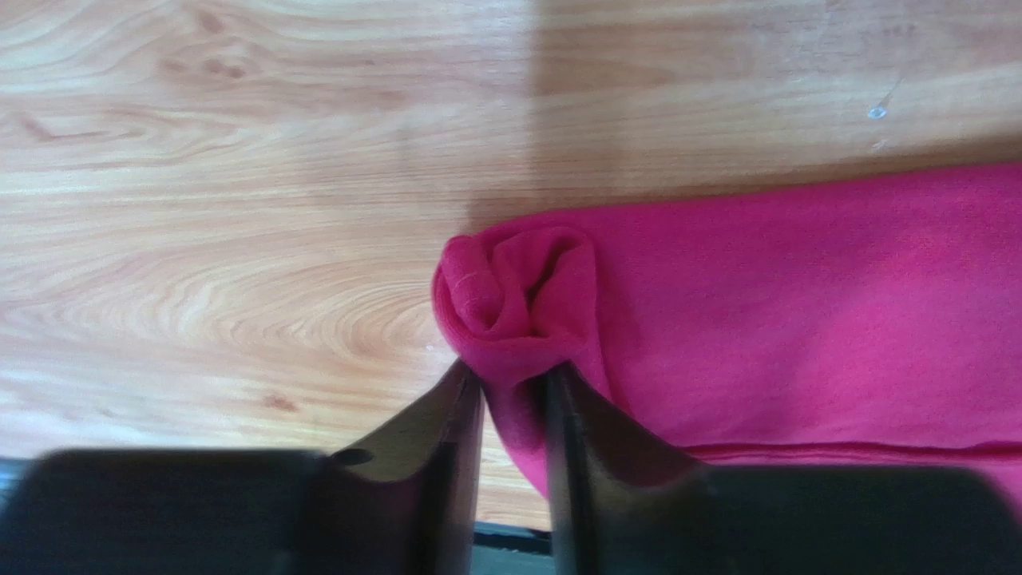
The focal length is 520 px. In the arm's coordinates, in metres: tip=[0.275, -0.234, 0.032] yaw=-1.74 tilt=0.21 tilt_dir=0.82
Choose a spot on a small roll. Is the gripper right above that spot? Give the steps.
Small roll: at (516, 288)
Going straight down, the gripper lands at: (515, 358)
Offset right in the picture ≈ 0.001 m
Offset up in the picture ≈ 0.030 m
Picture right, in the arm's axes = (cos(yaw), sin(yaw)) = (cos(-1.74), sin(-1.74)) = (-0.168, -0.986)
Picture up, in the arm's axes = (-sin(yaw), cos(yaw)) = (0.986, -0.168)
Move = offset right * picture right + offset up * picture up = 0.001 * (-0.168, -0.986) + 0.030 * (0.986, -0.168) = (0.029, -0.006) m
New position = tip + move = (0.275, -0.234) + (0.029, -0.006) = (0.304, -0.240) m
Distance to move = sqrt(0.029^2 + (-0.006)^2) = 0.030 m
Lined up (within 0.02 m)? 0.030 >= 0.02, so no
